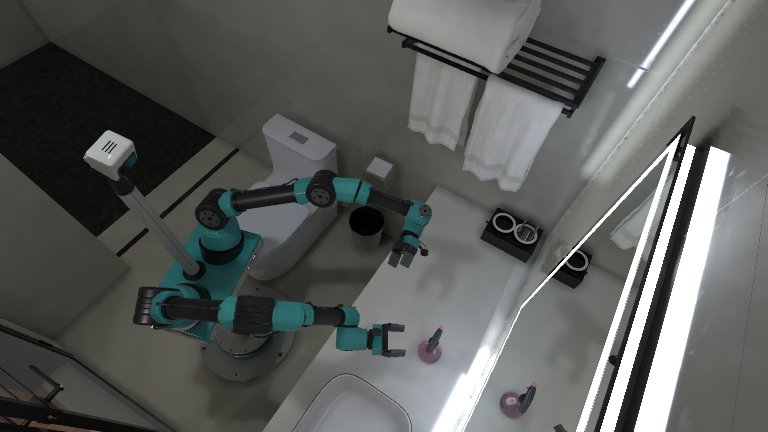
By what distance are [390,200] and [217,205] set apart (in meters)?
0.664

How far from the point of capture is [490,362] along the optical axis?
1501 millimetres

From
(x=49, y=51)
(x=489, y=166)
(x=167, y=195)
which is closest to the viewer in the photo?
(x=489, y=166)

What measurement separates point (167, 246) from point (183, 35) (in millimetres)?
1530

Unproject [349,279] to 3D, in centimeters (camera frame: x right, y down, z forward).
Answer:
(-21.7, 40.0, 256.7)

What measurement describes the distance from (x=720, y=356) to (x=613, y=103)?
1.134m

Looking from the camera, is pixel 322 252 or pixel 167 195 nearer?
pixel 322 252

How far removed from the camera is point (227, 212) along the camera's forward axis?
155.6cm

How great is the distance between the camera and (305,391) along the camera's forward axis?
151.6 centimetres

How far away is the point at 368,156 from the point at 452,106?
755mm

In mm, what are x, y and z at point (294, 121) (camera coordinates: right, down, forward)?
(-520, -549, 2370)

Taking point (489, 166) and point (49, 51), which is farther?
point (49, 51)

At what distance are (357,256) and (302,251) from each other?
1.159ft

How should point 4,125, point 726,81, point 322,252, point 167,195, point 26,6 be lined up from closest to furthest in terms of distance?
point 726,81 → point 322,252 → point 167,195 → point 4,125 → point 26,6

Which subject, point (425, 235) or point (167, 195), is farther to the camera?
point (167, 195)

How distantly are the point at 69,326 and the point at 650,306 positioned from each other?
2879 millimetres

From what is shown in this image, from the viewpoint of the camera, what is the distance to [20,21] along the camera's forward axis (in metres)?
3.441

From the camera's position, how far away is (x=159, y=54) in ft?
8.857

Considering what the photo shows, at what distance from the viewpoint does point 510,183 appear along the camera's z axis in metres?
1.529

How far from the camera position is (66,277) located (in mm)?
2176

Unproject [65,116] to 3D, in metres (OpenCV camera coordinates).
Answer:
(-2.513, -0.785, 3.216)

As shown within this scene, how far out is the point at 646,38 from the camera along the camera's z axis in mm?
1085

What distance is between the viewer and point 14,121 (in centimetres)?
316.8
